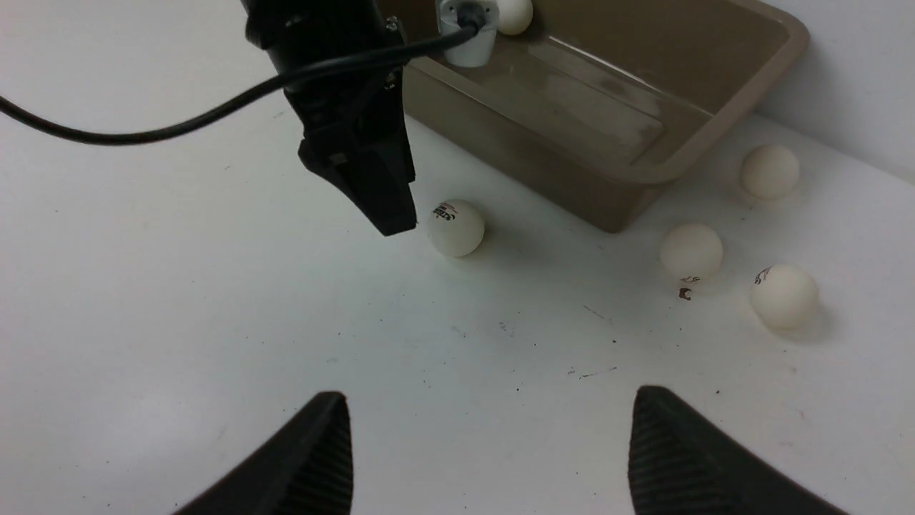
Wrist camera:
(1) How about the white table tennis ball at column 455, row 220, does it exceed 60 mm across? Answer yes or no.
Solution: no
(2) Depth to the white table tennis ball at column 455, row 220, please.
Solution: 434 mm
